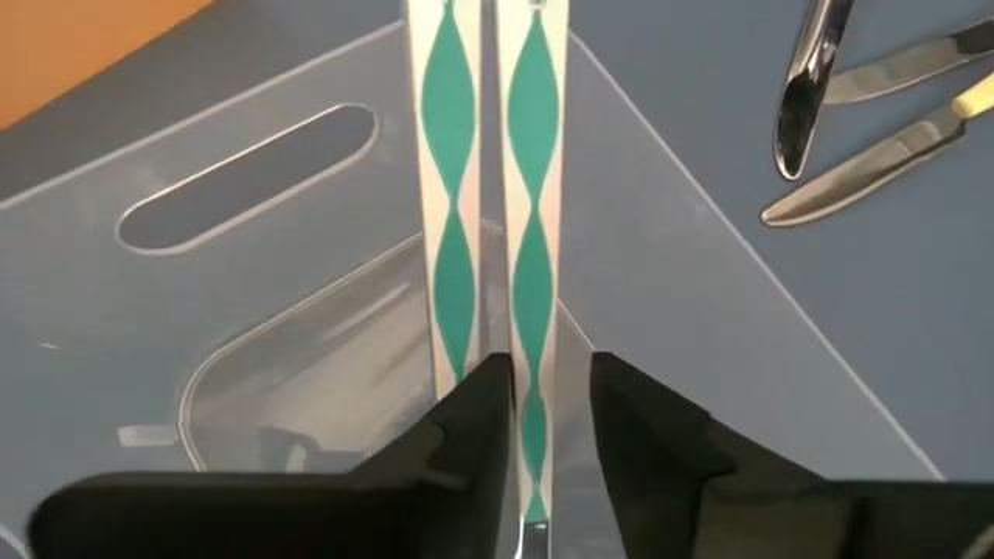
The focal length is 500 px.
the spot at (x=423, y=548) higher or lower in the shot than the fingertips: lower
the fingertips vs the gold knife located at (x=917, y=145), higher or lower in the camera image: lower
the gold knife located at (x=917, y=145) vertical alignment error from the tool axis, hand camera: 3.9 cm up
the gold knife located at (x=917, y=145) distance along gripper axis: 12.0 cm
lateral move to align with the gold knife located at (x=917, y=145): 16.4 cm right
